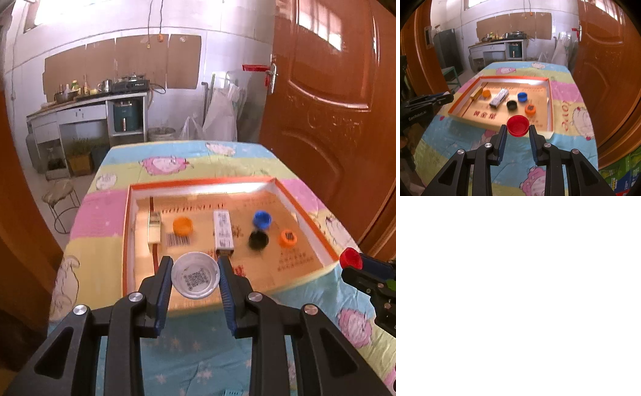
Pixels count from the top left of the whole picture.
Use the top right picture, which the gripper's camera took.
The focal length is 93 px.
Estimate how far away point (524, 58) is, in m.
1.657
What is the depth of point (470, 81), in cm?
42.2
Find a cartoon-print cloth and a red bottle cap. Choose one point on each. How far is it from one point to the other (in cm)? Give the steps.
Cartoon-print cloth: at (568, 108), depth ≈ 25.8 cm
Red bottle cap: at (518, 125), depth ≈ 12.6 cm
Gap in the image plane ≈ 15.6 cm
Depth gap = 25.8 − 12.6 = 13.2 cm
Distance = √(gap in the image plane² + depth gap²) = √(15.6² + 13.2²) = 20.4 cm
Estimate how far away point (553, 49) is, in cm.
163.2
